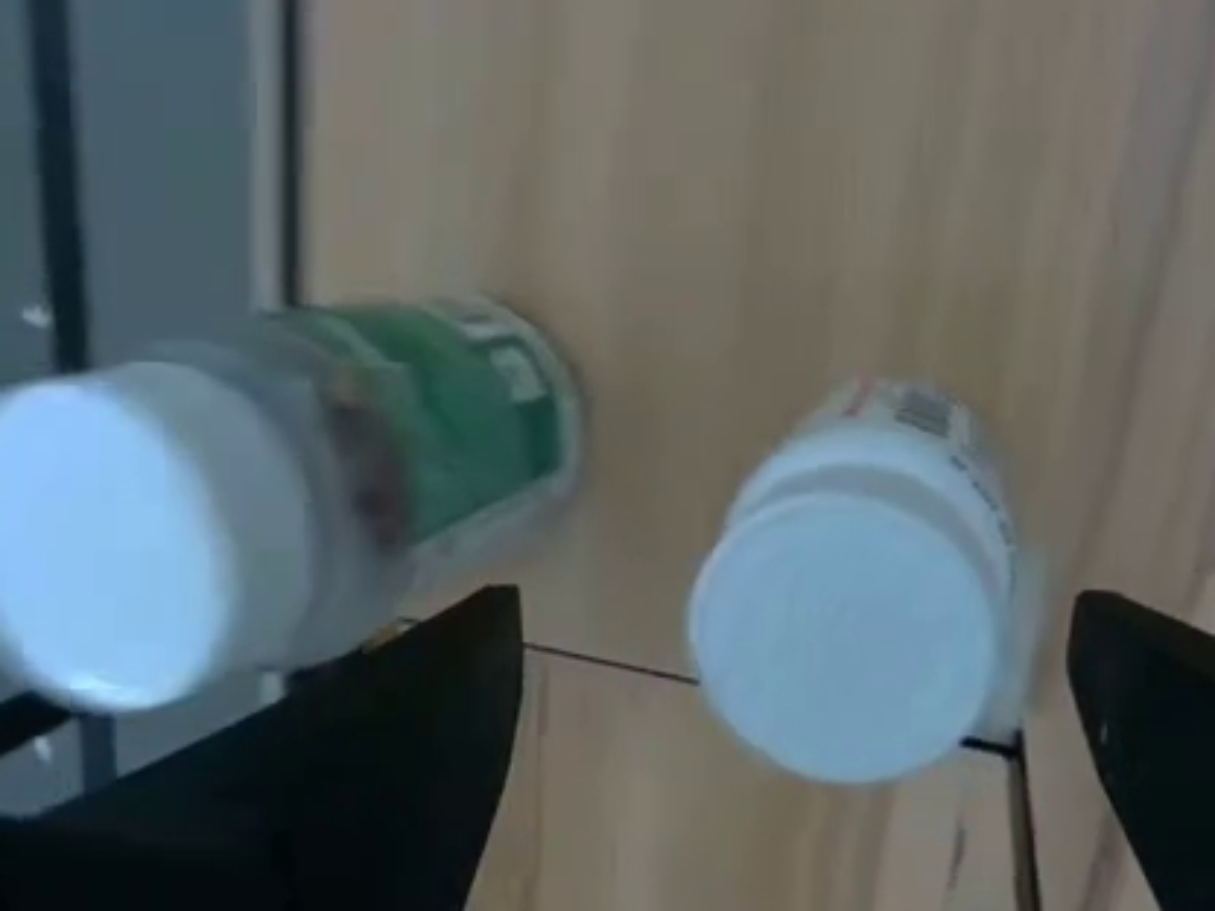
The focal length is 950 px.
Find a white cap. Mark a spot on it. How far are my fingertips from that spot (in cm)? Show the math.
Where the fingertips would meet: pixel (818, 642), depth ~ 11.0 cm
White cap: pixel (124, 515), depth ~ 13.2 cm
Forward = object depth - fingertip depth = 13.2 - 11.0 = 2.2 cm
Right of the fingertips ~ -9.5 cm
Down from the fingertips ~ -1.4 cm
Total distance = sqrt(forward**2 + right**2 + down**2) = sqrt(2.2**2 + (-9.5)**2 + (-1.4)**2) = 9.9 cm
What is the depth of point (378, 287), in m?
0.24
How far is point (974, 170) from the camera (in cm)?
20.2
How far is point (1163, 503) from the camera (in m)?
0.25
